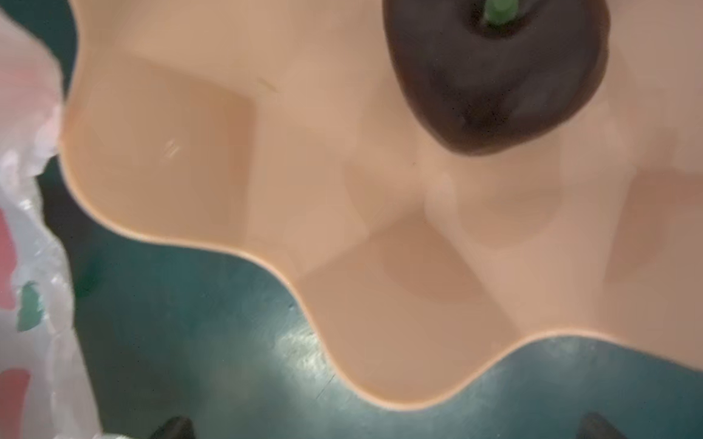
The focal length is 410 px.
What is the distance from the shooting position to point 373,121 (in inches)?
5.88

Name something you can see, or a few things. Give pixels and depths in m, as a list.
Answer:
- plate [223,171]: 0.130 m
- dark round fruit [494,25]: 0.093 m

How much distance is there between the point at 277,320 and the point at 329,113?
0.101m

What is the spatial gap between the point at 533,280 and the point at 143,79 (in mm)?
131

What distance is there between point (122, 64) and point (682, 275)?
0.548 ft

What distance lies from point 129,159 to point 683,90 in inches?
6.72

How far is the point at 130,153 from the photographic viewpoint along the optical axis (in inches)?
4.69

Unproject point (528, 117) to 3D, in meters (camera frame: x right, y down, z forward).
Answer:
(0.043, -0.023, 0.096)

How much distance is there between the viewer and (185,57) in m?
0.130

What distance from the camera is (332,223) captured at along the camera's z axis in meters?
0.136

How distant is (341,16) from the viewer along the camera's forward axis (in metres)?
0.145

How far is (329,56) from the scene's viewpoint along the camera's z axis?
0.147 meters

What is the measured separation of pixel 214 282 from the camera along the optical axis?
203 millimetres

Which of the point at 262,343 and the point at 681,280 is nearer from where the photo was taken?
the point at 681,280

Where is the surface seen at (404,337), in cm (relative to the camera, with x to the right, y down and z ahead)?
(1.6, 3.2, 11.9)

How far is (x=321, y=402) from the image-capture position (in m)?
0.208

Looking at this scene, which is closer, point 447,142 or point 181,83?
point 447,142

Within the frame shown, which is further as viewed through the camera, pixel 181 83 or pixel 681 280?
pixel 181 83
